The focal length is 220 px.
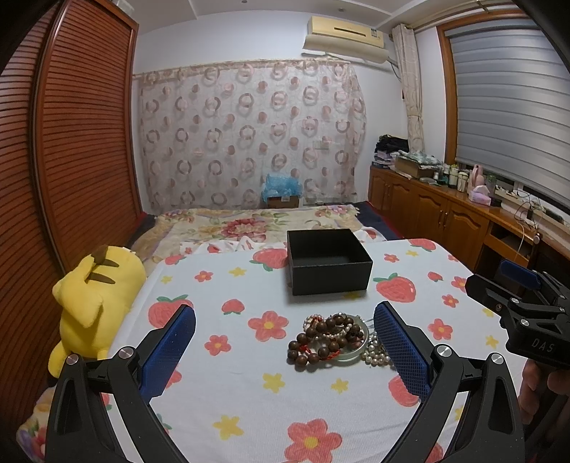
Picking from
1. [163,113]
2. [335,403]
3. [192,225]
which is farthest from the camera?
[163,113]

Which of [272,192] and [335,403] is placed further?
[272,192]

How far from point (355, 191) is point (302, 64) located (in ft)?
4.848

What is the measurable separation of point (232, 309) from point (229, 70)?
220.7 cm

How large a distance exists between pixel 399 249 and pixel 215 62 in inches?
88.33

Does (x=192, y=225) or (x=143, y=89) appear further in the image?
(x=143, y=89)

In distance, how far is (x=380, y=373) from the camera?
20.5cm

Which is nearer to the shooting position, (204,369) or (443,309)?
(204,369)

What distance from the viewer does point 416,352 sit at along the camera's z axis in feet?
0.205

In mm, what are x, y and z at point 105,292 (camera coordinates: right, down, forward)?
(-489, 159, 440)

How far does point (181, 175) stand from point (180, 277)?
76.47 inches

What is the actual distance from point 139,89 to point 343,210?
2306mm

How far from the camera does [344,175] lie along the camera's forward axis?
2.225m

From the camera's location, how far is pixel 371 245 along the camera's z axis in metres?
0.493

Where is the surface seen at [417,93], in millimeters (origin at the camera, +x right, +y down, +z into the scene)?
(1326, -1412, 1612)

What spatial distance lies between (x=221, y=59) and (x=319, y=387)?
242.3 centimetres

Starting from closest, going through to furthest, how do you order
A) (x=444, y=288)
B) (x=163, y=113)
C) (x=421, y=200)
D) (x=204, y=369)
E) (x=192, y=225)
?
(x=204, y=369) → (x=444, y=288) → (x=192, y=225) → (x=421, y=200) → (x=163, y=113)

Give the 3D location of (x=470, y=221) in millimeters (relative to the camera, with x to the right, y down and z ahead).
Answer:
(1164, -82, 1031)

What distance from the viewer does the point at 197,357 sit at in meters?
0.231

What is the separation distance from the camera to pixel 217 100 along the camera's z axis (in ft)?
5.857

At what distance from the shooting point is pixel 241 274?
0.401 meters

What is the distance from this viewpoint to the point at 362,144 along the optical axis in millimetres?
2155

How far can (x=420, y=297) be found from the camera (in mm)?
318
